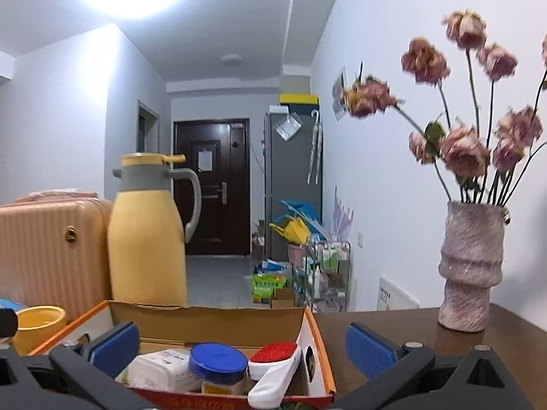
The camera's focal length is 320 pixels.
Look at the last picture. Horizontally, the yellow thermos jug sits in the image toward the left.
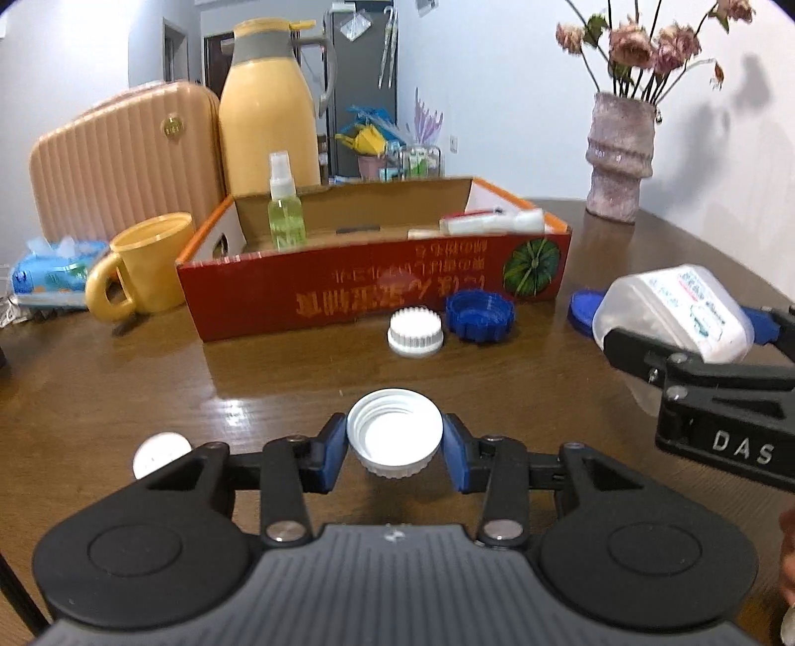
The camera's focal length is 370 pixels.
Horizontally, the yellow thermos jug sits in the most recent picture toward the left.
